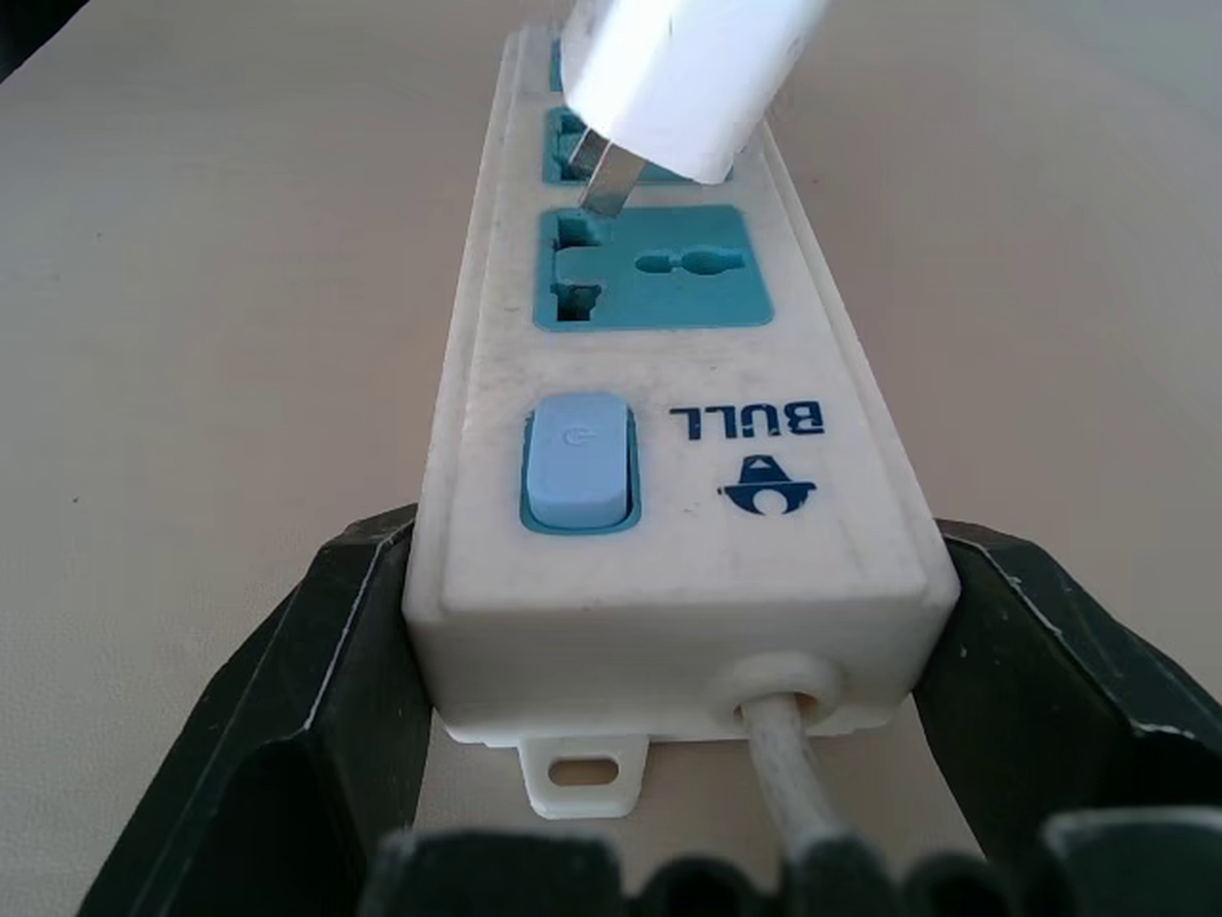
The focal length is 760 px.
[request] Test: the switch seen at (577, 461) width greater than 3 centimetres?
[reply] no
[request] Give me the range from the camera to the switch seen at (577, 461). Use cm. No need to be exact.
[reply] 8 centimetres
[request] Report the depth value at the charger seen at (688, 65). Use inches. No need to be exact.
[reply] 3 inches
